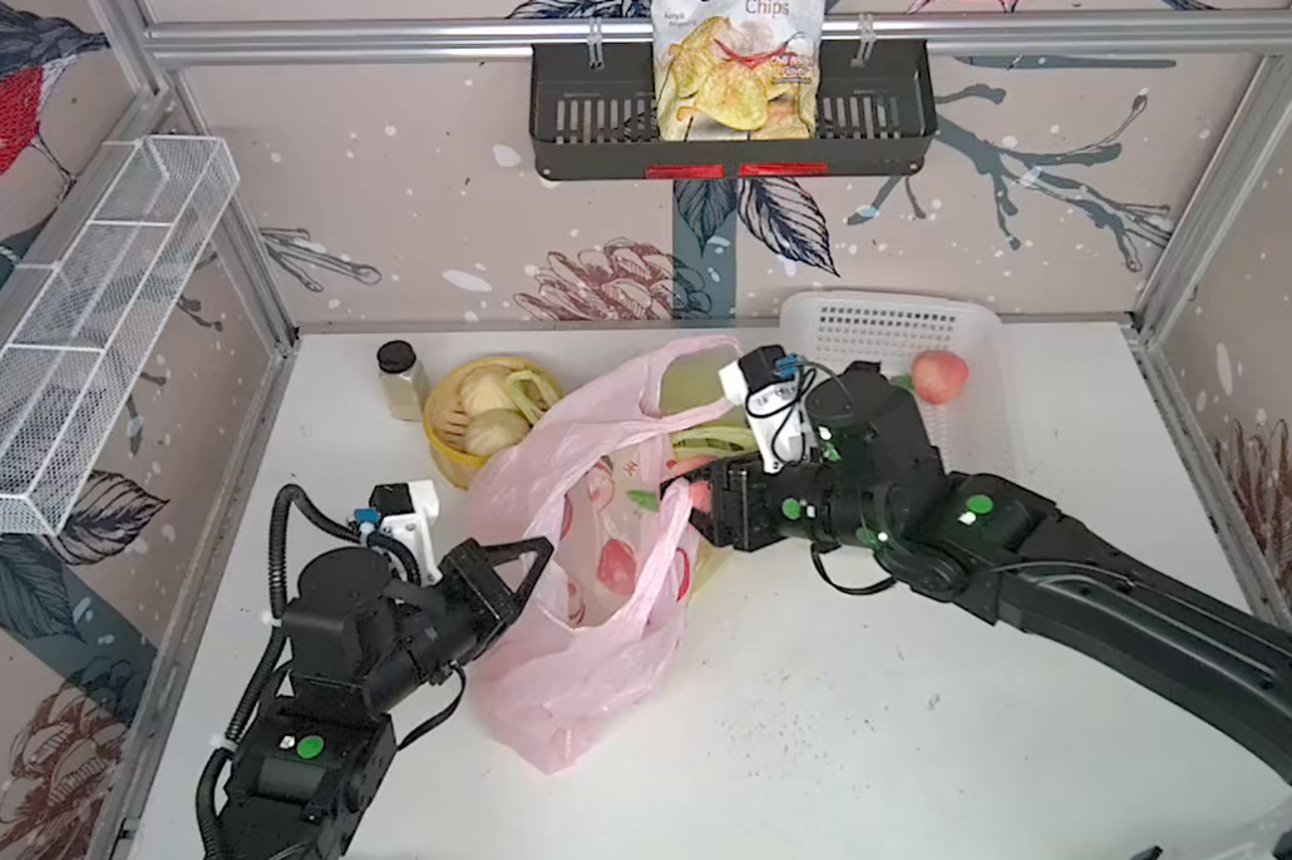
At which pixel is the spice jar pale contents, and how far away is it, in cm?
(402, 376), 107.2 cm
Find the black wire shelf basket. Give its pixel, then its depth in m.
(593, 108), 0.958 m
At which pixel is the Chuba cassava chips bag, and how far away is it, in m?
(739, 44), 0.870 m
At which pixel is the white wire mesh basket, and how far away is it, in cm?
(72, 330), 80.0 cm
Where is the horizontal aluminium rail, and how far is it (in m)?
(1073, 33), 0.967 m
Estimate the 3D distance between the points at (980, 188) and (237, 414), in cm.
99.8
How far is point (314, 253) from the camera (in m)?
1.196
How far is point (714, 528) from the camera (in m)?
0.676
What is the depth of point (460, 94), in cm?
102.4
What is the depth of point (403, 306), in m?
1.250
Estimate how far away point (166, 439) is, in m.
1.019
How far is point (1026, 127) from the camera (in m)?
1.091
